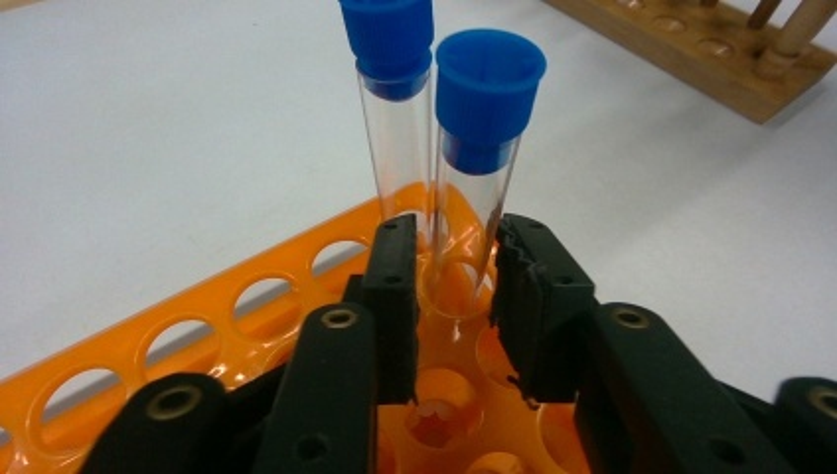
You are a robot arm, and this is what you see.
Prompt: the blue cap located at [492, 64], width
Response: around 1.2 cm

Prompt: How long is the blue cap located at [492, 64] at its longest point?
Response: around 1.9 cm

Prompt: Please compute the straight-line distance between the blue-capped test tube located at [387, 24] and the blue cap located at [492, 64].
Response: around 2.2 cm

